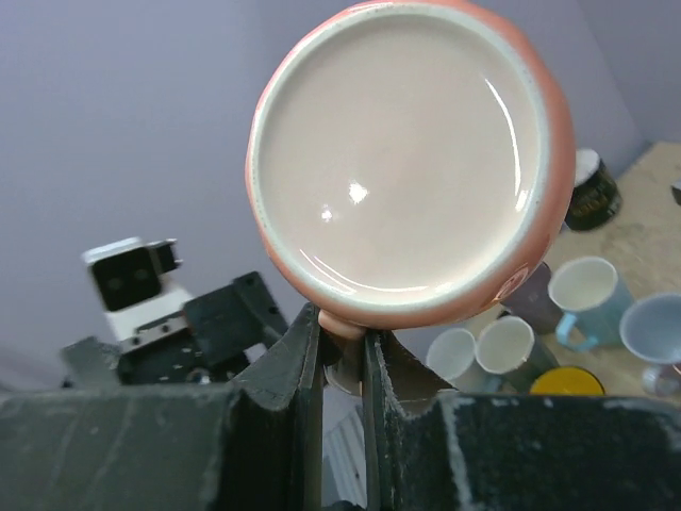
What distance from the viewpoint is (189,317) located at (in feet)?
0.959

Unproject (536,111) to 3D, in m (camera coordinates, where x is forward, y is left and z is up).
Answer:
(0.085, -0.038, 0.031)

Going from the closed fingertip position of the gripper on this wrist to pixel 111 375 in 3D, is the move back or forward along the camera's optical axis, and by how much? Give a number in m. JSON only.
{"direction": "forward", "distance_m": 0.090}

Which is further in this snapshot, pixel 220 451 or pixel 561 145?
pixel 561 145

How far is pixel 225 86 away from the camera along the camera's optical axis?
58.6 cm

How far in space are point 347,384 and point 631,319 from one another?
48.1 centimetres

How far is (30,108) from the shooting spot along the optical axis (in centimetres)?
54.2

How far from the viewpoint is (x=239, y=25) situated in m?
0.565

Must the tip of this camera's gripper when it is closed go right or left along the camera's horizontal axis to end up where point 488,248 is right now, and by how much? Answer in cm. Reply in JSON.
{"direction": "right", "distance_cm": 3.2}

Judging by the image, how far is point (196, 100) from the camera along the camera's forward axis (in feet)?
1.915

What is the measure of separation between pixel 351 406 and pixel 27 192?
2.121ft

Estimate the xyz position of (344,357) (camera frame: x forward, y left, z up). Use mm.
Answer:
(113, 1, -25)

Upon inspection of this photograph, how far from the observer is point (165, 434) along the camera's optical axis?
0.104ft

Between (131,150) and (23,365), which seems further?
(23,365)

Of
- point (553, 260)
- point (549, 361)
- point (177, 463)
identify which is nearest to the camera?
point (177, 463)

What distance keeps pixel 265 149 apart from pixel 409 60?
0.040 metres

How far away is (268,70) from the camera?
1.945 ft

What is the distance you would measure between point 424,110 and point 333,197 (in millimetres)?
29

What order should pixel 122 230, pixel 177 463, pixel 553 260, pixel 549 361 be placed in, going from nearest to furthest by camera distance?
pixel 177 463
pixel 549 361
pixel 122 230
pixel 553 260

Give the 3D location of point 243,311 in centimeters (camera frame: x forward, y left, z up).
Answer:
(30.6, 7.7, -3.6)

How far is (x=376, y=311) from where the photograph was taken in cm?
9.4

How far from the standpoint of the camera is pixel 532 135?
86mm

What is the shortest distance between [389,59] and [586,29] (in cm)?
75.2

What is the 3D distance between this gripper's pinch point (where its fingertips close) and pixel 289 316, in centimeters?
59.3

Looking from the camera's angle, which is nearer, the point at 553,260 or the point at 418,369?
the point at 418,369

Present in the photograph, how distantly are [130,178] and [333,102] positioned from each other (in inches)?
23.28

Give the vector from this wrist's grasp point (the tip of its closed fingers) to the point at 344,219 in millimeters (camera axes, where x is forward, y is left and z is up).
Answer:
(-50, 0, 28)
